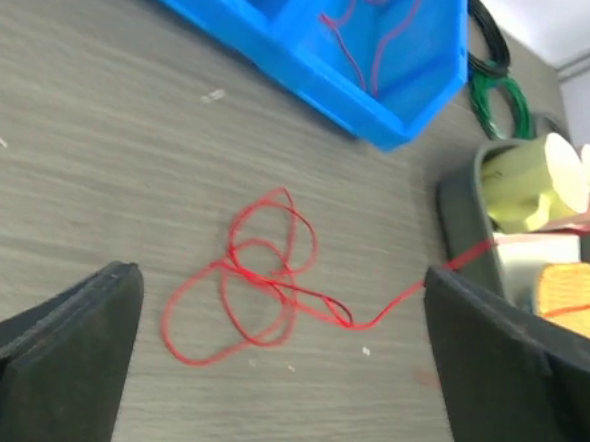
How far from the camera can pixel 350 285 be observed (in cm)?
44.3

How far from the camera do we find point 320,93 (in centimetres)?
42.8

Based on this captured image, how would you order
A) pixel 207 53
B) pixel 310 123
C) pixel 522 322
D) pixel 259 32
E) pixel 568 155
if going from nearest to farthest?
pixel 522 322
pixel 259 32
pixel 207 53
pixel 310 123
pixel 568 155

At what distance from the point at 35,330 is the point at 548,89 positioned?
92.6 cm

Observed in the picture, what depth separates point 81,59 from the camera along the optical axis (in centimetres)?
34.2

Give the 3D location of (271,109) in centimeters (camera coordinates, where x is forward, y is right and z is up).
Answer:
(44.0, -2.0, 9.4)

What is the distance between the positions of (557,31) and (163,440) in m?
0.874

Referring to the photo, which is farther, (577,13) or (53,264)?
(577,13)

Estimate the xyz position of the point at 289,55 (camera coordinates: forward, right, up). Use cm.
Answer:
(39.5, -0.4, 12.6)

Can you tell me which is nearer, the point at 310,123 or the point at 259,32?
the point at 259,32

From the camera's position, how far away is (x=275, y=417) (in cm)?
36.2

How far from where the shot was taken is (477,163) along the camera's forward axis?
20.08 inches

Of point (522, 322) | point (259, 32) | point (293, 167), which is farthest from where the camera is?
point (293, 167)

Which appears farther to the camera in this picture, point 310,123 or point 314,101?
point 310,123

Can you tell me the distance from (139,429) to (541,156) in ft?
1.378

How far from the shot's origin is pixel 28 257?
0.290 m

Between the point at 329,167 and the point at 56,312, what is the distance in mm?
375

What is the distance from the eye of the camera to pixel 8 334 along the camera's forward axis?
0.303ft

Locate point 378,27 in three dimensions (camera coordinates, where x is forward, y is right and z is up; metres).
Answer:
(0.564, 0.091, 0.211)

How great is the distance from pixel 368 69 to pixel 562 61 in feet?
1.898

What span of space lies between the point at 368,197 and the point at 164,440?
27.6 centimetres

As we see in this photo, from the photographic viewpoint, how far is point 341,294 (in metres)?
0.433

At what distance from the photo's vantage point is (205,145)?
38.7cm
